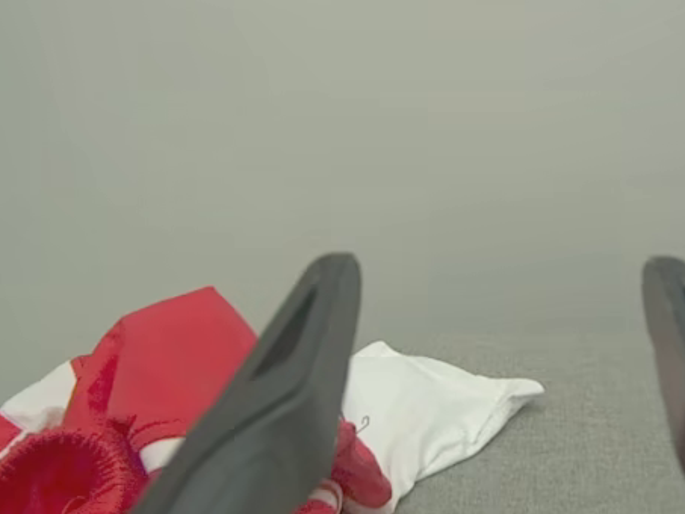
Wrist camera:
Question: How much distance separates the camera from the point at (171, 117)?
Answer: ~809 mm.

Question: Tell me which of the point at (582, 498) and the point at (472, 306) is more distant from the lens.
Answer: The point at (472, 306).

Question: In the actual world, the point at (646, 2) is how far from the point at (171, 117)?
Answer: ~486 mm.

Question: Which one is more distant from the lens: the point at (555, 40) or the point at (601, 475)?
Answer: The point at (555, 40).

